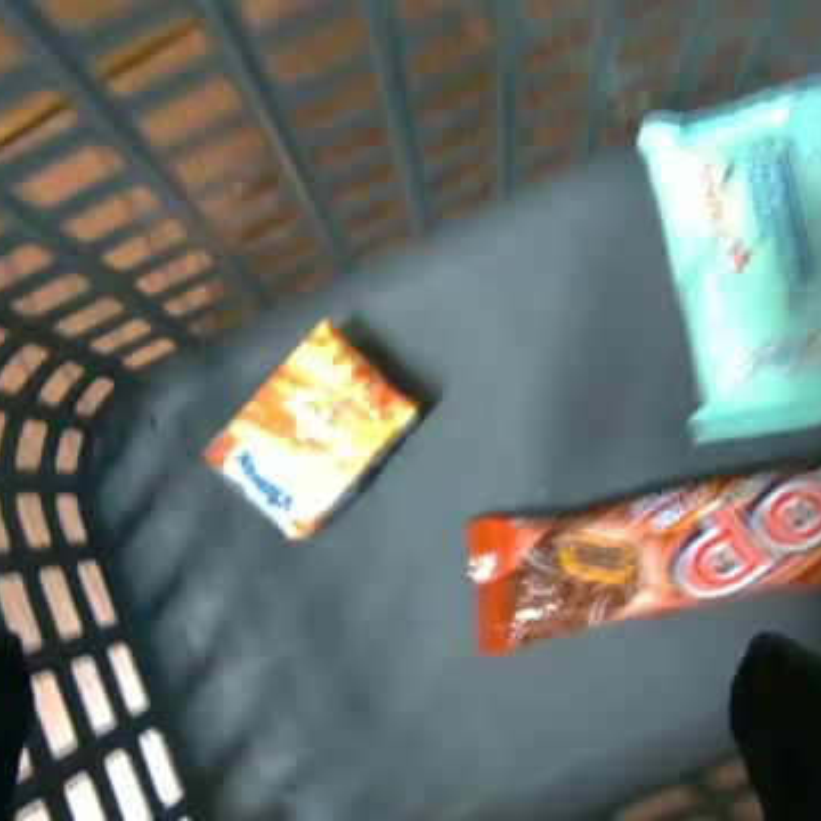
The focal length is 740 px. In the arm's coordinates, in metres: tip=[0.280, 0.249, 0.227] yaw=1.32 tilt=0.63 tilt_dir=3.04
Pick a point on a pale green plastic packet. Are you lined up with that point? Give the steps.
Pale green plastic packet: at (797, 320)
Spot straight below the gripper: (427, 579)
Gap right in the image ≈ 0.139 m
Gap up in the image ≈ 0.099 m
Image right, in the arm's axes = (cos(yaw), sin(yaw)) = (cos(1.32), sin(1.32)) = (0.248, 0.969)
Image up, in the arm's axes = (-sin(yaw), cos(yaw)) = (-0.969, 0.248)
Move = gap right × image right + gap up × image up = 0.139 × (0.248, 0.969) + 0.099 × (-0.969, 0.248) = (-0.061, 0.159) m
Target = tip + move = (0.280, 0.249) + (-0.061, 0.159) = (0.219, 0.408) m
Length of the move = √((-0.061)² + 0.159²) = 0.170 m
Lined up (within 0.02 m)? 0.170 ≥ 0.02, so no
